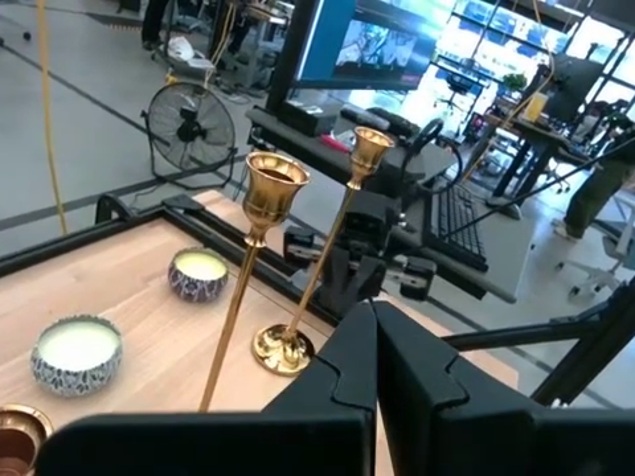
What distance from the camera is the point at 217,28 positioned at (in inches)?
192.78

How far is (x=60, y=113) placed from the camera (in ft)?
10.12

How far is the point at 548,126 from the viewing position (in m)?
3.76

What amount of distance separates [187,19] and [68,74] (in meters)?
2.09

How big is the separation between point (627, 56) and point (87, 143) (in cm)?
497.5

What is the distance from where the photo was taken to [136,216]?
30.70 inches

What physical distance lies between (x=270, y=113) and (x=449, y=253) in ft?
1.93

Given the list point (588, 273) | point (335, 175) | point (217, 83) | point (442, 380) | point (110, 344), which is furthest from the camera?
point (217, 83)

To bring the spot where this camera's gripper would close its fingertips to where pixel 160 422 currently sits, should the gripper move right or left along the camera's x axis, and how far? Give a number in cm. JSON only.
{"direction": "left", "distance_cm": 2.6}

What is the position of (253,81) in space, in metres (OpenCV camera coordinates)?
(-0.796, -1.953, 5.364)

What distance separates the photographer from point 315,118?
3.548 feet

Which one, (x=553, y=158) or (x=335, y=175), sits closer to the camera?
(x=335, y=175)

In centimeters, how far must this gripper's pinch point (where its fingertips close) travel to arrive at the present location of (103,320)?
31.8

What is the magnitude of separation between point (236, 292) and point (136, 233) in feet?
1.93

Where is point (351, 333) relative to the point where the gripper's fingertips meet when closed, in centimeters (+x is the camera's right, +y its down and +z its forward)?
(-0.6, -0.1, -2.4)

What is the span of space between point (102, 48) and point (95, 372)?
5.27 metres

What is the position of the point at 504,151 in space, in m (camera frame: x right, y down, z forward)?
(1.807, -0.835, 4.082)

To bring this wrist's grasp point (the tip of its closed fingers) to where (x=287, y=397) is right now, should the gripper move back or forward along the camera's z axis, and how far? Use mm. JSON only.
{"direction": "back", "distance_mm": 47}

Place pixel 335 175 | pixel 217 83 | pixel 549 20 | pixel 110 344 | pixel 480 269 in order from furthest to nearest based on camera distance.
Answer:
pixel 217 83 > pixel 549 20 > pixel 335 175 > pixel 480 269 > pixel 110 344

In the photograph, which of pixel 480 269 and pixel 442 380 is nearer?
pixel 442 380

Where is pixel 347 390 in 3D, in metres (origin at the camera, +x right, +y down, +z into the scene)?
(0.004, 0.022, 0.063)

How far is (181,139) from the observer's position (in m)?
2.77

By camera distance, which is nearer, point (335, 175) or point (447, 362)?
point (447, 362)

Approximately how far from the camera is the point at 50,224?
2.07m

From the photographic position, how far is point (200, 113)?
273.6 cm

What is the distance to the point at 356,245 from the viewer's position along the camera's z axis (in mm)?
498

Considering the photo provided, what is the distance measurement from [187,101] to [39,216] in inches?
43.71
